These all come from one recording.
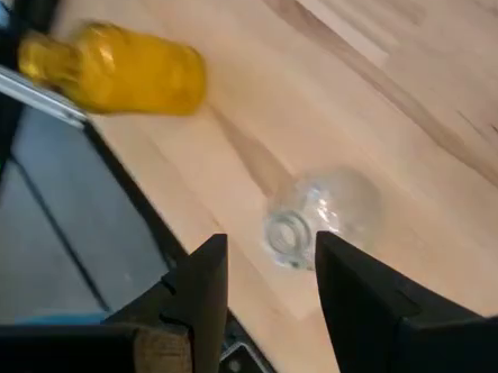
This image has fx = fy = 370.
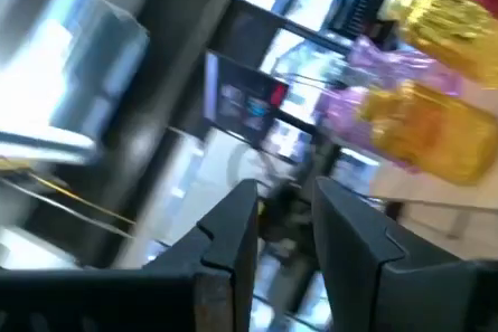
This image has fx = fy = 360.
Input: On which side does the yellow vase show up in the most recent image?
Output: right
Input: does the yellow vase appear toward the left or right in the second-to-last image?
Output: left
